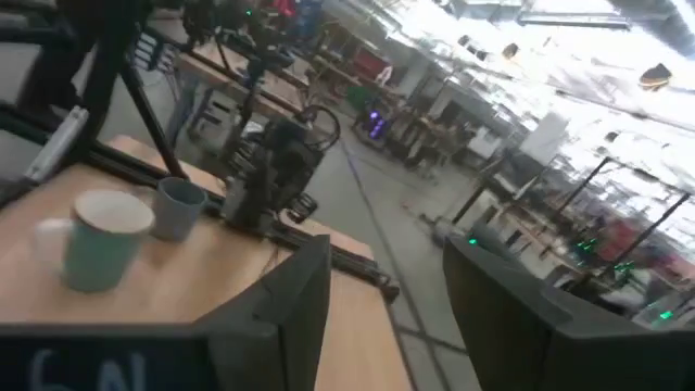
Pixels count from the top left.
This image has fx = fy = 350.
Can you tell how far the spot at pixel <452, 112> is from the camera, in m?

5.72

Can you tell how far the spot at pixel <239, 91> is from the camera, in m?

2.00

Can you tell how far the spot at pixel <134, 173> is from the camera, in m?

0.75

Can you tell how far the spot at pixel <111, 142> is from the camera, in m?

0.79

Can you tell how far the spot at pixel <424, 95> is from the camera, in m?

5.64

